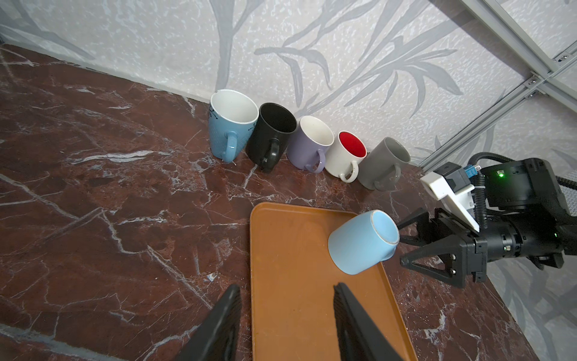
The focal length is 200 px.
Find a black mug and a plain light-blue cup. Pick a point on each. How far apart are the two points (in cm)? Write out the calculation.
Black mug: at (269, 148), depth ≈ 37.3 cm
Plain light-blue cup: at (363, 242), depth ≈ 33.0 cm
Offset across the image ≈ 21.7 cm
Depth offset = 37.3 − 33.0 = 4.3 cm
Distance = √(offset across the image² + depth offset²) = √(21.7² + 4.3²) = 22.1 cm
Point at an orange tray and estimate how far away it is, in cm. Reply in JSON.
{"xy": [295, 273], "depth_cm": 33.0}
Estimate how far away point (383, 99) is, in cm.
58.4
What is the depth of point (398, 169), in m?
0.47
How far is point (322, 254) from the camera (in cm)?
37.1
